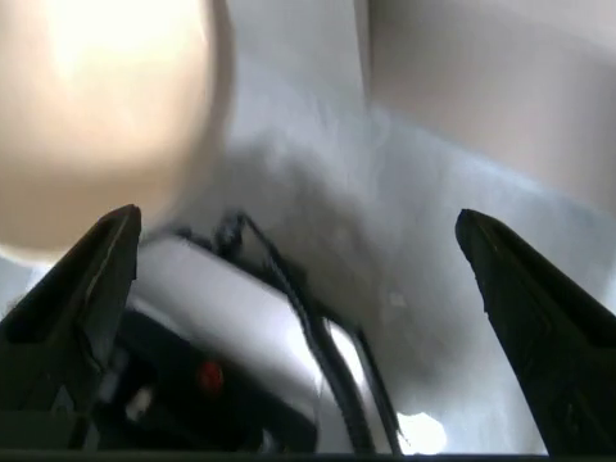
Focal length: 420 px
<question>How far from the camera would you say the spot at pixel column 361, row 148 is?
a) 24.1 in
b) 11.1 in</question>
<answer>a</answer>
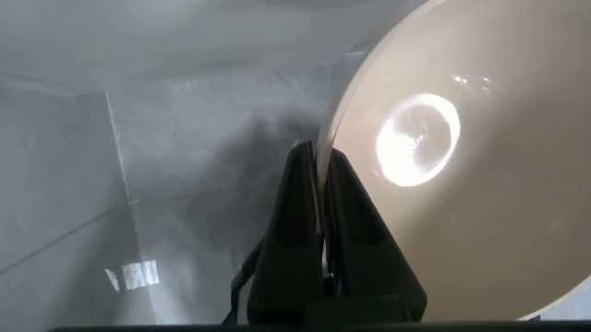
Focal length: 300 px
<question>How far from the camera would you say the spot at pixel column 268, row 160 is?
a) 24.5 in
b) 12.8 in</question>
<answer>a</answer>
